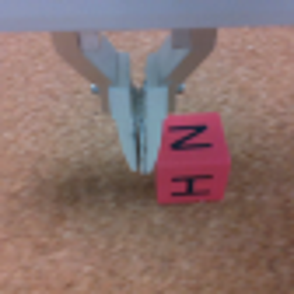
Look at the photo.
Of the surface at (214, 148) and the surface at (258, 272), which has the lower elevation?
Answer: The surface at (258, 272).
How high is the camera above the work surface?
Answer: 17.5 cm.
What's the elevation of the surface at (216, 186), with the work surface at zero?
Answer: 1.8 cm.
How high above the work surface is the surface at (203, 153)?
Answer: 3.8 cm.
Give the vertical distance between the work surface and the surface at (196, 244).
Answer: 0.0 cm.
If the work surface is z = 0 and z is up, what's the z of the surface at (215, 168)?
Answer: 3.4 cm.
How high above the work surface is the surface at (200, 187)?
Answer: 1.8 cm.
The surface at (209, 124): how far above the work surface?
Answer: 3.9 cm.
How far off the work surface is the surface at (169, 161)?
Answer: 3.8 cm.
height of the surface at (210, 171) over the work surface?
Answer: 3.1 cm.
